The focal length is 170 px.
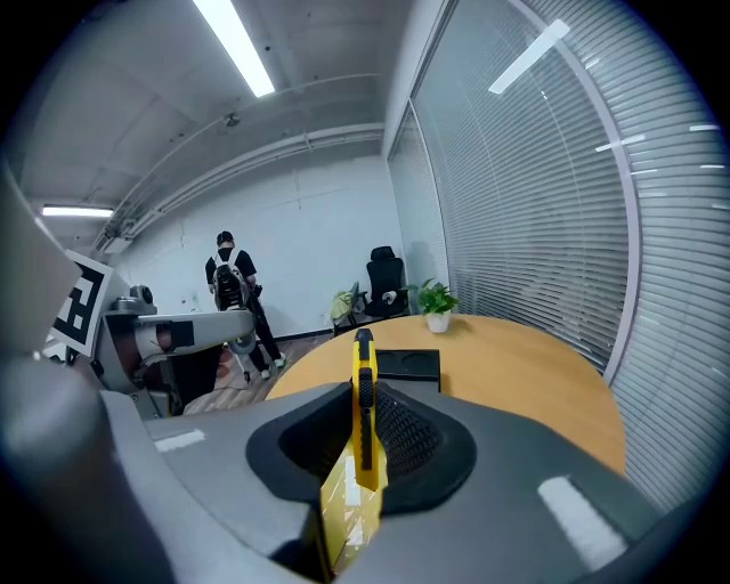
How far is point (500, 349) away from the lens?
1.530ft

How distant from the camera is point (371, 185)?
2.30 meters

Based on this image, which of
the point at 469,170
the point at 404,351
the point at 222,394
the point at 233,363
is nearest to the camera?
the point at 404,351

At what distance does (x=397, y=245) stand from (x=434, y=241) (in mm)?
1117

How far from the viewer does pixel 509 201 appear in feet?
1.82

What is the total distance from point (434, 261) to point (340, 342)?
1.11 metres

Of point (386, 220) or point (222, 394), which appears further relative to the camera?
point (386, 220)

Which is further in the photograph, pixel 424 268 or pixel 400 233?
pixel 400 233

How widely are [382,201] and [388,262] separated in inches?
36.43

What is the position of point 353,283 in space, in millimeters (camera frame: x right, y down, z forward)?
(-193, -153, 2577)

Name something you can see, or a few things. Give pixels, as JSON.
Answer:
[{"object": "yellow utility knife", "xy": [362, 394]}, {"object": "bag", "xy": [345, 514]}, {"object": "person", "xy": [234, 284]}]

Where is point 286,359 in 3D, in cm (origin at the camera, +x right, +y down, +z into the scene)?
(-104.5, 87.7, 208.7)

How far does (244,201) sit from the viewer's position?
225.5cm

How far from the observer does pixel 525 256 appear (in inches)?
21.63

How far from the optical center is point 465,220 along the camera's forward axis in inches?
35.14

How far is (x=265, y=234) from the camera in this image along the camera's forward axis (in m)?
2.39

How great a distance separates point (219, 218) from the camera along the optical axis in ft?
7.42

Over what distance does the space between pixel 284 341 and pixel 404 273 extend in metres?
2.22
